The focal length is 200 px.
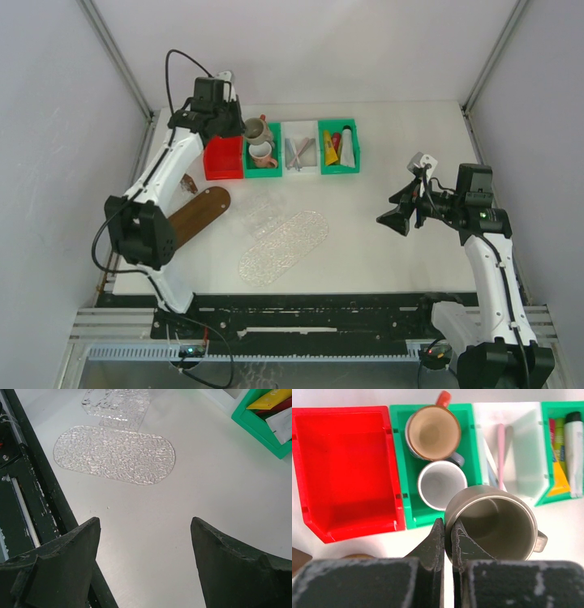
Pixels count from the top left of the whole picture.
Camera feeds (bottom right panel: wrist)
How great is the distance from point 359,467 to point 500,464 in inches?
9.48

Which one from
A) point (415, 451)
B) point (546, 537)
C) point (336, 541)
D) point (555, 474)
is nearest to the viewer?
point (546, 537)

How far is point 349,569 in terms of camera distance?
0.112 feet

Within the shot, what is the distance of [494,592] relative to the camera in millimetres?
30

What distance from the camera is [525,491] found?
0.36 metres

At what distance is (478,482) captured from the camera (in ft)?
0.97

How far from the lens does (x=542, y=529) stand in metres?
0.40

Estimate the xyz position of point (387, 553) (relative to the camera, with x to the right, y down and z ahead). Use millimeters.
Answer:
(-88, 95, 347)

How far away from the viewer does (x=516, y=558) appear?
142mm

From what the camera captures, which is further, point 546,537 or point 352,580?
point 546,537

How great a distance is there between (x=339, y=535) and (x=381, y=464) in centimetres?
13.0

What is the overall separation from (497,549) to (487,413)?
241mm

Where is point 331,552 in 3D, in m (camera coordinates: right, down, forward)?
(-0.172, 0.088, 0.331)

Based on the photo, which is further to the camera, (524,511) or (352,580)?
(524,511)

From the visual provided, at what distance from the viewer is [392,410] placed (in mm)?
268

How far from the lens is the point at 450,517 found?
12.9 cm

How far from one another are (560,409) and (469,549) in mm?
363
